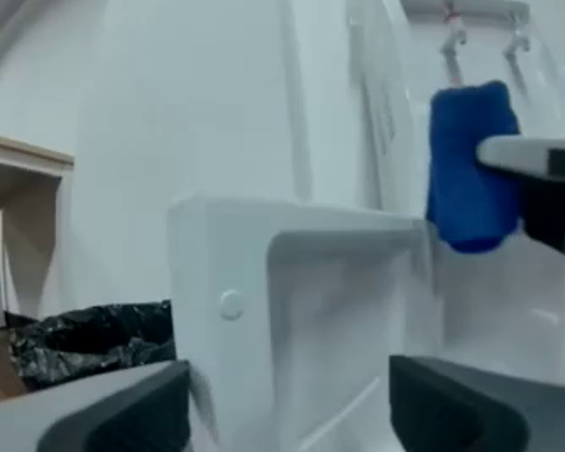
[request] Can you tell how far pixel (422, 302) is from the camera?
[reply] about 0.276 m
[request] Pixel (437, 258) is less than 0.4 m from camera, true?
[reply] yes
